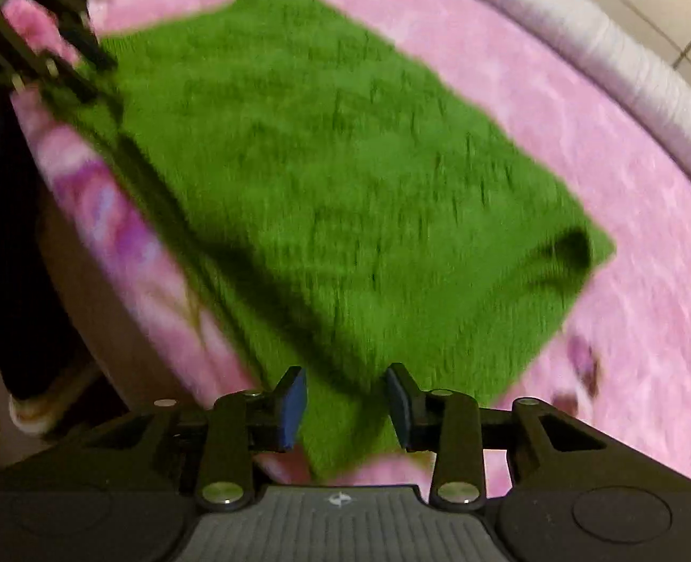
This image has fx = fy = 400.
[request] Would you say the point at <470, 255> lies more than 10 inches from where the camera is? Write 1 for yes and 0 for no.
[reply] 0
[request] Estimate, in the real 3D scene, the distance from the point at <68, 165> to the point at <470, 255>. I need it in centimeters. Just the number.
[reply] 24.7
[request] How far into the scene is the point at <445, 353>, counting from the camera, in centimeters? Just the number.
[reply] 17.7
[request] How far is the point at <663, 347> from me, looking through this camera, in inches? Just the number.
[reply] 11.2
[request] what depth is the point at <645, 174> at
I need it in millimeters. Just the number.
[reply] 505
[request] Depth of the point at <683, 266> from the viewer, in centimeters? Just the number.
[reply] 39.8
